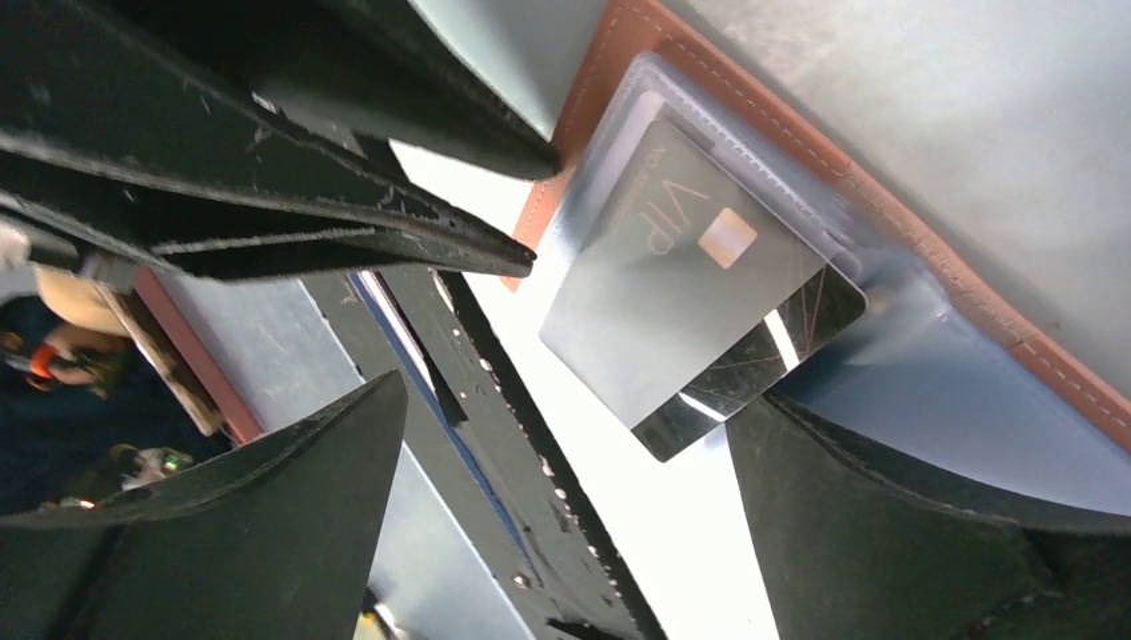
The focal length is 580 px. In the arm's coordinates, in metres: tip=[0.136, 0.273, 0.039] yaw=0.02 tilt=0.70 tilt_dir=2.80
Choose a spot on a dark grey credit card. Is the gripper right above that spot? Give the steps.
Dark grey credit card: at (700, 300)
Spot straight below the gripper: (600, 353)
Gap right in the picture: about 0.026 m
Gap up in the picture: about 0.029 m
Picture right, in the arm's axes = (cos(yaw), sin(yaw)) = (cos(0.02), sin(0.02)) = (1.000, 0.020)
Picture up, in the arm's axes = (-sin(yaw), cos(yaw)) = (-0.020, 1.000)
Move = gap right * picture right + gap up * picture up = 0.026 * (1.000, 0.020) + 0.029 * (-0.020, 1.000) = (0.025, 0.030) m
Target = tip + move = (0.136, 0.273) + (0.025, 0.030) = (0.161, 0.303) m
Distance to move = sqrt(0.025^2 + 0.030^2) = 0.039 m
Lined up (within 0.02 m)? 0.039 >= 0.02, so no
